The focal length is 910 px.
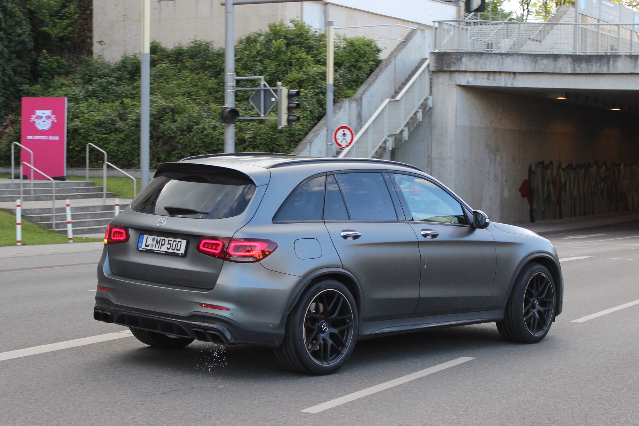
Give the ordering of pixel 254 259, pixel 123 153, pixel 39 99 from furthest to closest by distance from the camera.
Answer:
pixel 123 153 > pixel 39 99 > pixel 254 259

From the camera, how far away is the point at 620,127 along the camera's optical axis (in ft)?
155

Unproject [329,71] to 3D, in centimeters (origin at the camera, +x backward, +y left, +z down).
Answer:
(-2874, -32, -446)

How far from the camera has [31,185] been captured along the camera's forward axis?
24265 mm

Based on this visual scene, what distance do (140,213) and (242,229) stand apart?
106 centimetres

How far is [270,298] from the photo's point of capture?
22.1 feet

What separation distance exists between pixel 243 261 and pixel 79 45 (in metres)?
35.6

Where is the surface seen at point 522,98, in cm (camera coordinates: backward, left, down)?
(-3691, -815, -462)

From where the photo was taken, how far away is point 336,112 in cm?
3218

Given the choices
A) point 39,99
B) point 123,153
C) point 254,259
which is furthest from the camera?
point 123,153

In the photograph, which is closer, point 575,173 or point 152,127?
point 152,127

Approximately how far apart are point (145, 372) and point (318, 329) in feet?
4.65

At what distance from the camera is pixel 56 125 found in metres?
26.0

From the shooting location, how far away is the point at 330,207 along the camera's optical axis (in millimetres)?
7450

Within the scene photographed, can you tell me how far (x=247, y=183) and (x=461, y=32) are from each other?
2858cm

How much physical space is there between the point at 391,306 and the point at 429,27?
36.1 meters

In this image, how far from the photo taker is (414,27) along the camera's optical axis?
129ft

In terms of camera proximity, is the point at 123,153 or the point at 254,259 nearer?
the point at 254,259

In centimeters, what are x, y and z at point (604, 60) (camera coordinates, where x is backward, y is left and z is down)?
(-3163, -979, -525)

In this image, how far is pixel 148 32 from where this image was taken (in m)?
22.1

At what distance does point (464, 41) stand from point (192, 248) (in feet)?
94.9

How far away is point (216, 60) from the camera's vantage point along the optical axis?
36.0 metres

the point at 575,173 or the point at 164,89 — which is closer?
the point at 164,89
